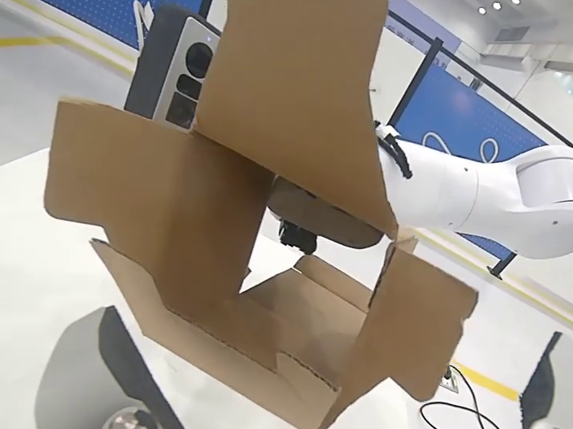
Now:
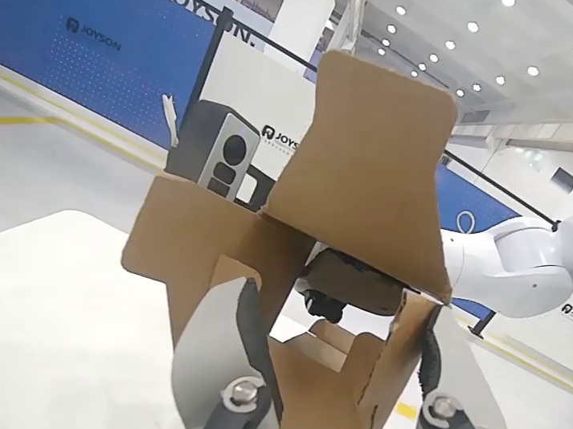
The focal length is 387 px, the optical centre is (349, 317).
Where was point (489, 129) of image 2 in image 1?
[527, 49]
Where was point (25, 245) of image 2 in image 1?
[26, 177]
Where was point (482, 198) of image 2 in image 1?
[510, 126]
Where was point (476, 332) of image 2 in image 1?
[496, 273]
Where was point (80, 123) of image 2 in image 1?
[85, 42]
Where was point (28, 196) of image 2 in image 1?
[36, 124]
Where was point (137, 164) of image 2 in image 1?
hidden
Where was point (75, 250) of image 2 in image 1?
hidden
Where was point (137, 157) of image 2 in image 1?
hidden
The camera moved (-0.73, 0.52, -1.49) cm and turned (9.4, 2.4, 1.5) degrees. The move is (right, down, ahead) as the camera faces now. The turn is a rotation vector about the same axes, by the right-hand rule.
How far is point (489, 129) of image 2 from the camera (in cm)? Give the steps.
Same point in image 1: (527, 49)
Lens distortion: too large to triangulate
Estimated depth ≈ 622.1 cm
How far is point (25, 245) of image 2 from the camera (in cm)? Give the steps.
Same point in image 1: (26, 177)
Lens distortion: too large to triangulate
Estimated depth ≈ 47.0 cm
